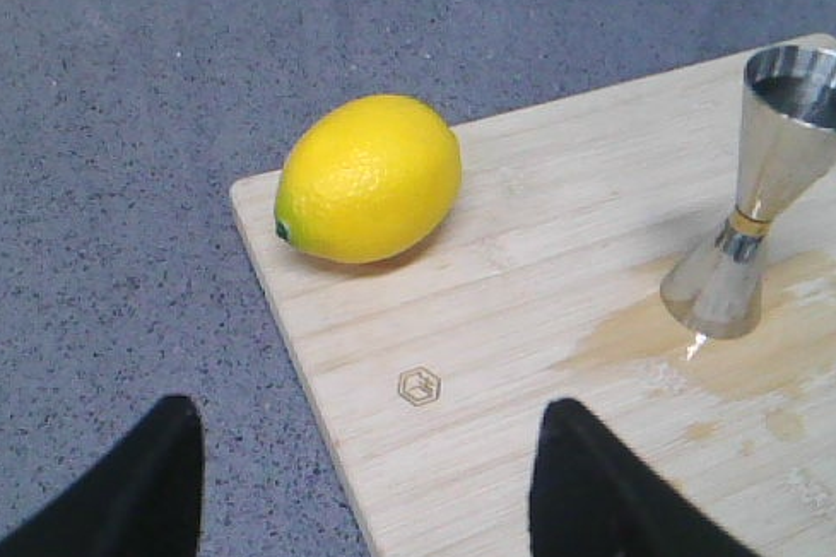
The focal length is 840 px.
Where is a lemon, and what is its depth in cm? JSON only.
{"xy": [370, 178], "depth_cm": 33.2}
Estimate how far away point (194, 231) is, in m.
0.41
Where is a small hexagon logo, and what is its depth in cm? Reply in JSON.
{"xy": [419, 386], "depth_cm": 33.0}
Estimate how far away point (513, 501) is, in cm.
30.0
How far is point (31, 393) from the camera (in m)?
0.34
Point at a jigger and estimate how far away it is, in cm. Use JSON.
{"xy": [811, 105], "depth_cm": 29.5}
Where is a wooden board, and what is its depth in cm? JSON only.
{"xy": [785, 429], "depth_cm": 32.4}
